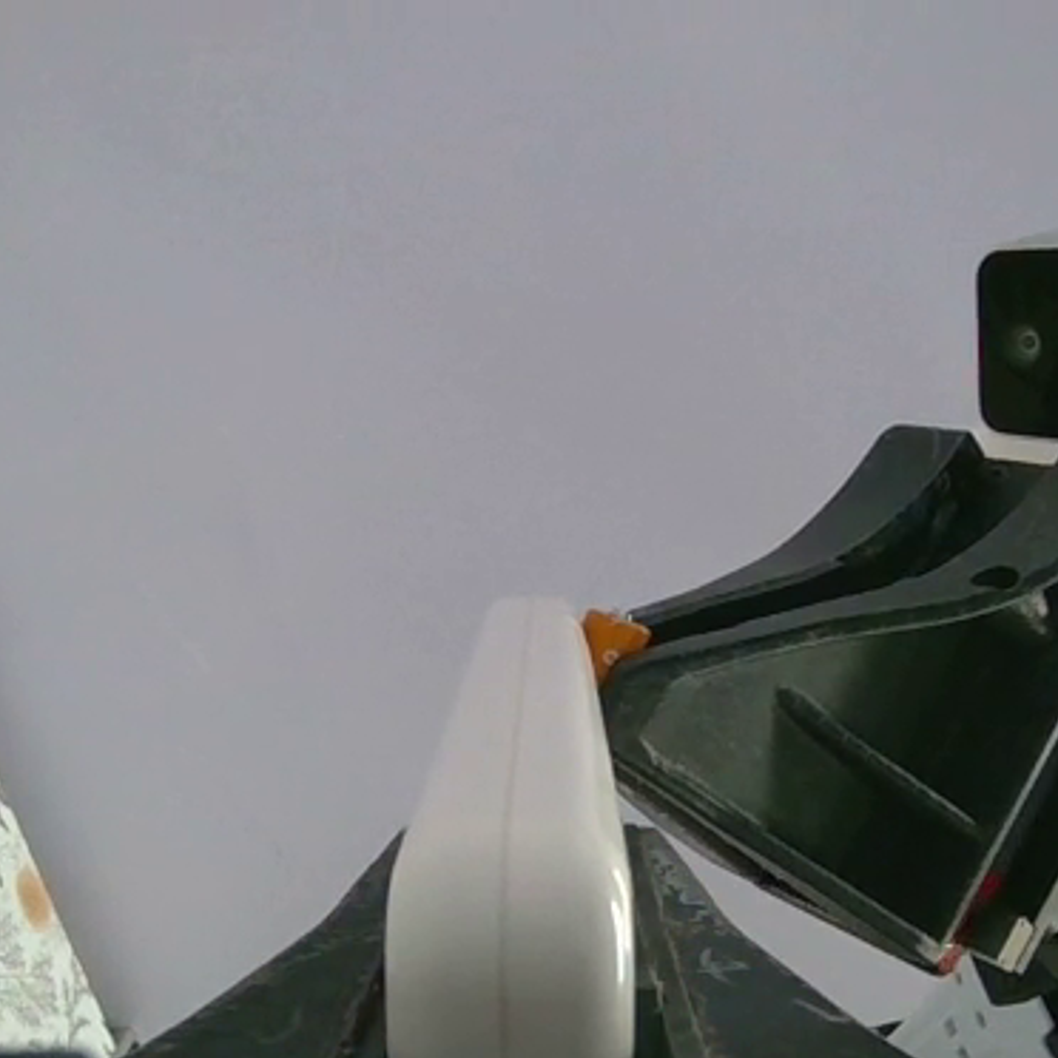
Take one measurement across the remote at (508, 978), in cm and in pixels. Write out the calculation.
Physical size ≈ 1.6 cm
Edges: (388, 978), (632, 978)
Size in pixels = 632 - 388 = 244 px
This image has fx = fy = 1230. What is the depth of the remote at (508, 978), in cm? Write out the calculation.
Depth = focal length * physical size / size in pixels = 1230 * 1.6 / 244 = 8.1 cm
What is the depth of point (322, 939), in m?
0.107
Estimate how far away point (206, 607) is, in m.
0.802
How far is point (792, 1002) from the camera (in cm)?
9.4
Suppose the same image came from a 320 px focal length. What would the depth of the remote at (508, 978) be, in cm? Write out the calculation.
Depth = focal length * physical size / size in pixels = 320 * 1.6 / 244 = 2.1 cm
